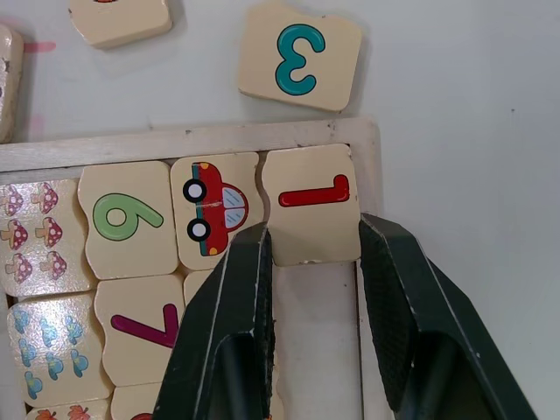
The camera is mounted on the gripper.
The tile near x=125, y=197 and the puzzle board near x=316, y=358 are 3in apart.
